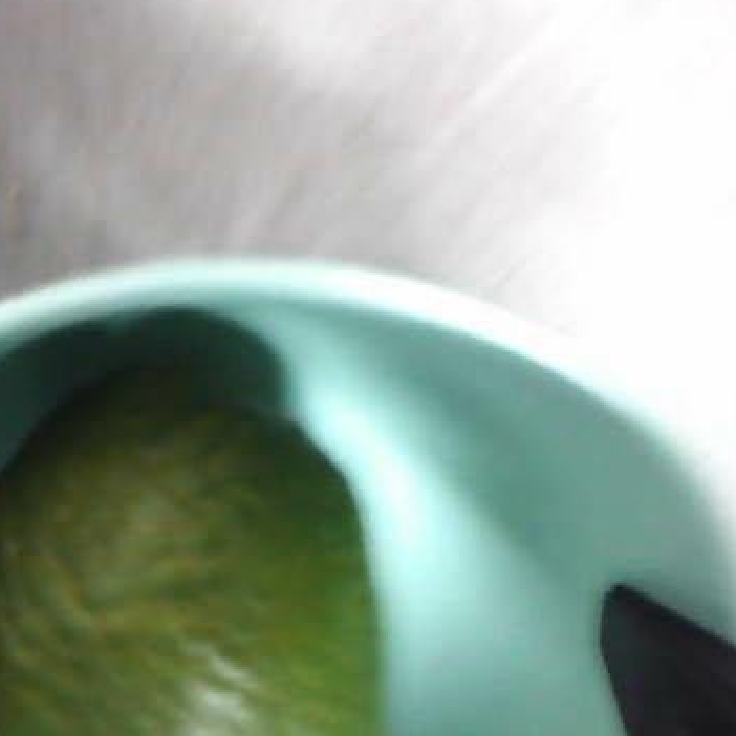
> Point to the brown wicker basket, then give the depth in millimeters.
I can't see the brown wicker basket here.
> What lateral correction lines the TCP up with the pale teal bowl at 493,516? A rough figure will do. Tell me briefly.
From here, 35 mm right.
